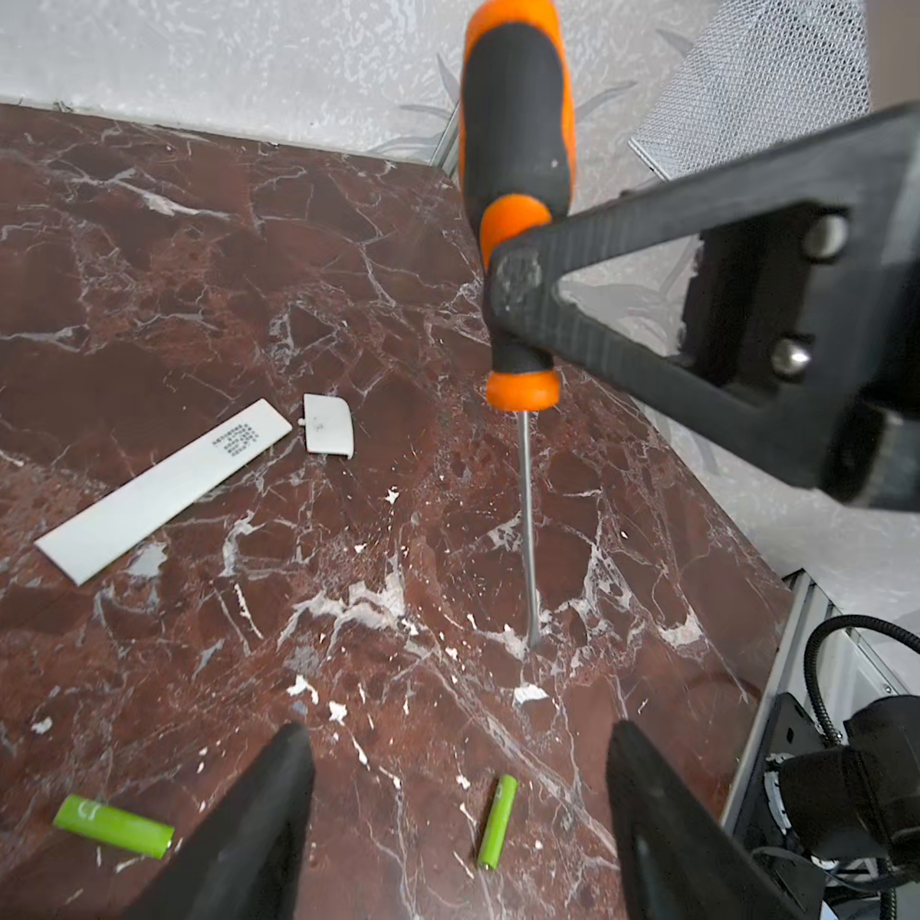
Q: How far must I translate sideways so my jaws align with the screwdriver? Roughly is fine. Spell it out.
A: right thirteen millimetres
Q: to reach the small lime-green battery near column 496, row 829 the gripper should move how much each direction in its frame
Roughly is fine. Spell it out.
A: right twenty-one millimetres, then down two hundred four millimetres, then forward one hundred four millimetres
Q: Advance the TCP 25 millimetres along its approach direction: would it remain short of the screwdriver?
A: yes
